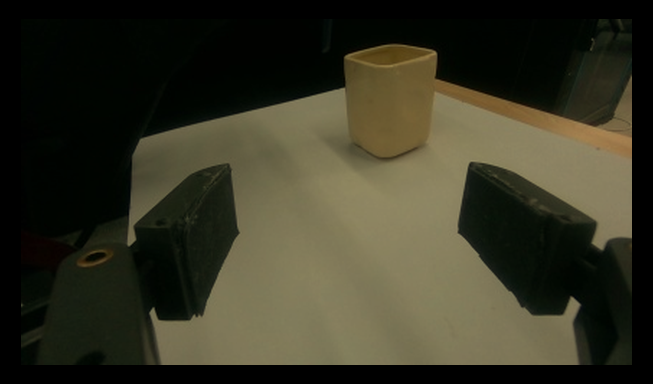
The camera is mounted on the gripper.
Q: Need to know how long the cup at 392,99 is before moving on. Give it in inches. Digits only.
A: 5.5
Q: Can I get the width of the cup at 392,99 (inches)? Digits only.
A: 3.9
